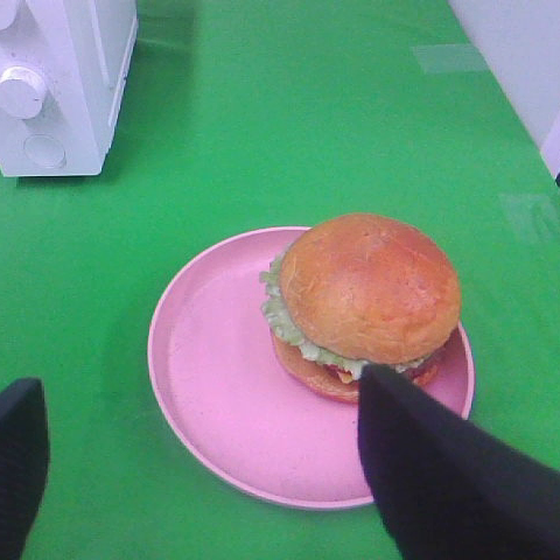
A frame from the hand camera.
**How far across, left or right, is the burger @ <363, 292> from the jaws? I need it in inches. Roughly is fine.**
4 in to the right

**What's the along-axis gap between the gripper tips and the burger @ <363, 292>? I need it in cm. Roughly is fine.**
about 20 cm

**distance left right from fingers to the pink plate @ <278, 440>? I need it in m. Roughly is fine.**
0.06 m to the right

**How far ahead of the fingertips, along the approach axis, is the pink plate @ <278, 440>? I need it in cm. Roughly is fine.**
about 20 cm

